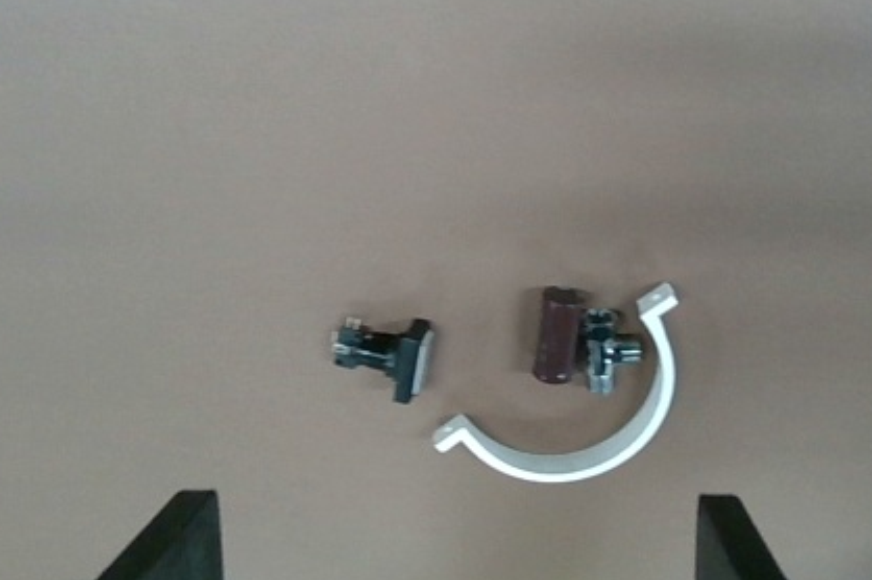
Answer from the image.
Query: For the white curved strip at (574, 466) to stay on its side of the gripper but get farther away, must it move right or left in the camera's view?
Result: right
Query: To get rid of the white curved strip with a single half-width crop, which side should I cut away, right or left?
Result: right
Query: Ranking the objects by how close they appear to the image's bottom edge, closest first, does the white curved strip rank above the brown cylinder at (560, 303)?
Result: yes
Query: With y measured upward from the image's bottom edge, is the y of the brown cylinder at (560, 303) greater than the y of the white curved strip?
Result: yes
